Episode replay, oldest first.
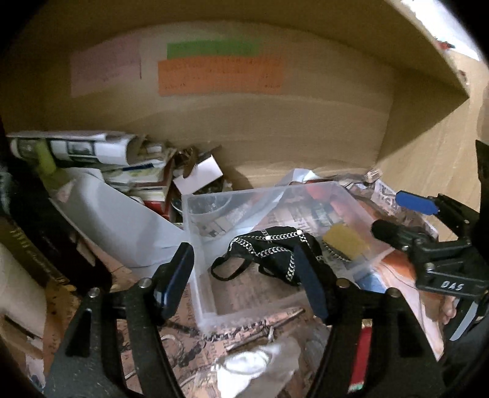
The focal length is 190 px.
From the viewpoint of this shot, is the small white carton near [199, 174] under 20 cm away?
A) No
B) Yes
A) No
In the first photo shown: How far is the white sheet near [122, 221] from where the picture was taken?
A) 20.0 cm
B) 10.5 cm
A) 20.0 cm
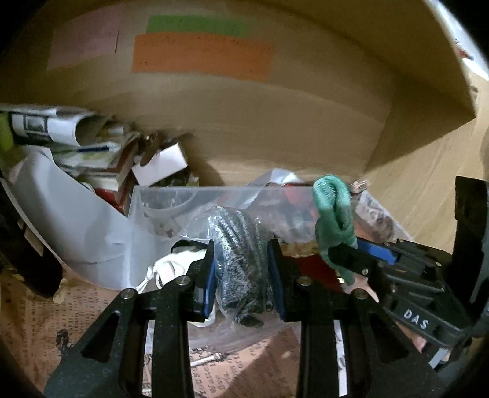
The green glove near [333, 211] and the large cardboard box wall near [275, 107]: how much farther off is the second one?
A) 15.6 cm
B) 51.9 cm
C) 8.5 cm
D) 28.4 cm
A) 15.6 cm
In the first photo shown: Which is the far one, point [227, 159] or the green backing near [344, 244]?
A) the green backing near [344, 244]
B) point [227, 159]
B) point [227, 159]
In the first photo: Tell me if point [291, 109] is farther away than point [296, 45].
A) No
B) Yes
B) Yes
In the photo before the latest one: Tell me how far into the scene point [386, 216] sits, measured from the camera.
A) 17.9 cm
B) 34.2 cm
B) 34.2 cm
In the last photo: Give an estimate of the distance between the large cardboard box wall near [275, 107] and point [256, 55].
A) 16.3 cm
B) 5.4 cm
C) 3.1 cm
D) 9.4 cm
D) 9.4 cm
